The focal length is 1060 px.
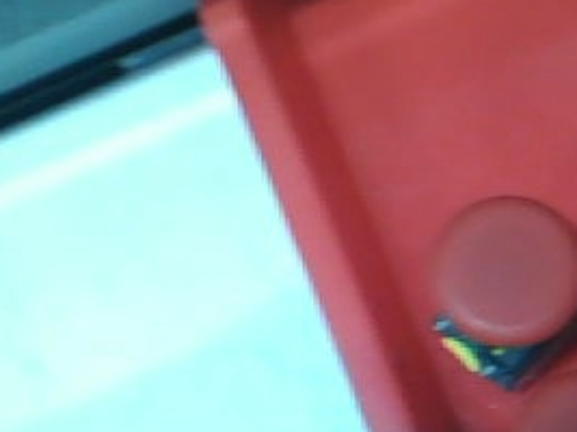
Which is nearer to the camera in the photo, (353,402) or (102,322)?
(353,402)

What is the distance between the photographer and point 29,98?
1.269 ft

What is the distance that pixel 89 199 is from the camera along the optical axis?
374mm

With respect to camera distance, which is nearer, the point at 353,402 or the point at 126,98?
the point at 353,402

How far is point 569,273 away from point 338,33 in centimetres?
15.0

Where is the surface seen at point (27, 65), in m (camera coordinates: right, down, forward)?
(-0.086, -0.049, 0.363)

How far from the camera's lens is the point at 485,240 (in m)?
0.257

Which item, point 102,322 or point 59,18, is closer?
point 59,18

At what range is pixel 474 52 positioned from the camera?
1.167 ft

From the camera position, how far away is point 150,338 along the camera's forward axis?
1.165 ft

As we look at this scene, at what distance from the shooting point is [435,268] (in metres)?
0.260

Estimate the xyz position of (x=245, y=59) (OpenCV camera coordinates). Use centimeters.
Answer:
(-1.3, -4.9, 34.3)

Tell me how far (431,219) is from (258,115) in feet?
0.212

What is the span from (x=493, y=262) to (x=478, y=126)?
0.102m

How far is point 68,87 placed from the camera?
38.7 centimetres

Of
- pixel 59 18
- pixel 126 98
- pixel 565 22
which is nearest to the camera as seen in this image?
pixel 59 18

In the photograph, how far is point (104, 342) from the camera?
35.8 centimetres

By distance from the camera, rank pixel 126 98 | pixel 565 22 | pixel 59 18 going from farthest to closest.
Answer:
pixel 126 98 > pixel 565 22 > pixel 59 18

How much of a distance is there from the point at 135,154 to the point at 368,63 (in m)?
0.087

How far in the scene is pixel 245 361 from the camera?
1.134ft

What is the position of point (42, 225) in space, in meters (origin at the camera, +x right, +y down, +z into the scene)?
(-0.085, 0.004, 0.375)

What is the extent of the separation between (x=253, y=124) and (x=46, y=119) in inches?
3.58

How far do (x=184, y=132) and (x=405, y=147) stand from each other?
3.07 inches
